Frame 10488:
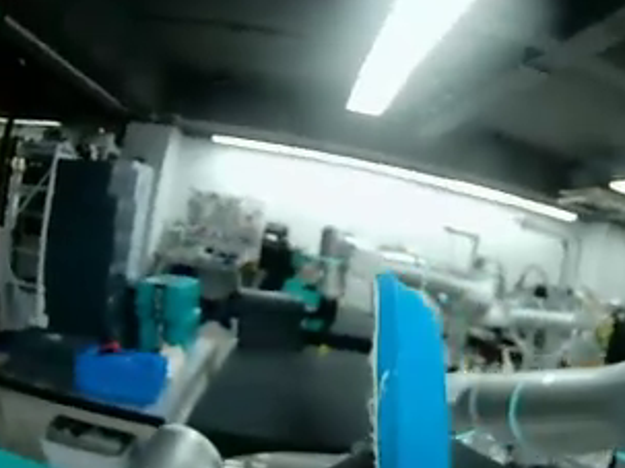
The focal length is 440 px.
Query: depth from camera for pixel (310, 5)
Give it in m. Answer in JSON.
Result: {"value_m": 3.66}
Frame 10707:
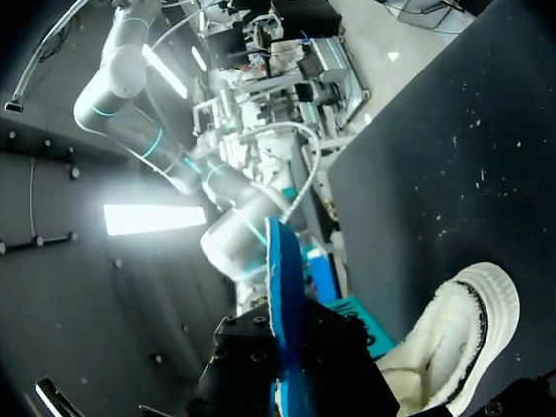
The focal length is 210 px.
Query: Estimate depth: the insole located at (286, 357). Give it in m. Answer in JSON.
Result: {"value_m": 0.07}
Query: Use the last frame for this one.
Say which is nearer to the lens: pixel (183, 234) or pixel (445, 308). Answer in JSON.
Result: {"value": "pixel (445, 308)"}
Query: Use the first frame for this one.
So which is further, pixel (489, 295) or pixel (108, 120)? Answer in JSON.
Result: {"value": "pixel (108, 120)"}
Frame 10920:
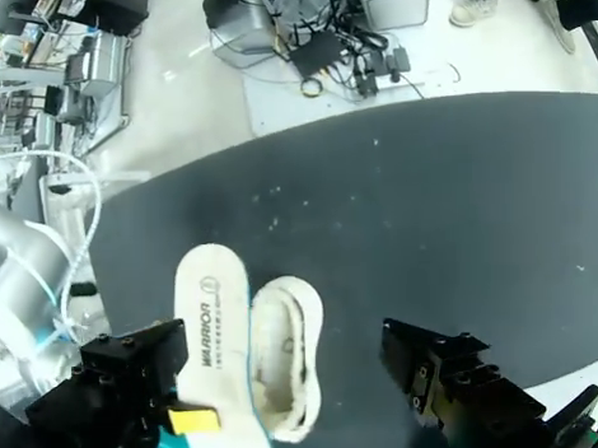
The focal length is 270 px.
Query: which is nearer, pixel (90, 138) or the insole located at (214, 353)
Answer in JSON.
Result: {"value": "insole located at (214, 353)"}
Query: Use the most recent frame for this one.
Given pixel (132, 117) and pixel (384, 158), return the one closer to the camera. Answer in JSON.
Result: {"value": "pixel (384, 158)"}
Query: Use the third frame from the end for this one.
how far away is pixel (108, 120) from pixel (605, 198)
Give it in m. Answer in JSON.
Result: {"value_m": 7.74}
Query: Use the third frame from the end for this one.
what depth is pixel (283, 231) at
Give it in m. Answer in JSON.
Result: {"value_m": 6.79}
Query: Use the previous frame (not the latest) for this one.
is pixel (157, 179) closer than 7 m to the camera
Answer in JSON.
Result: {"value": true}
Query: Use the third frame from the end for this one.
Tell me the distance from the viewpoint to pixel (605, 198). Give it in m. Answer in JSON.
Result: {"value_m": 5.44}
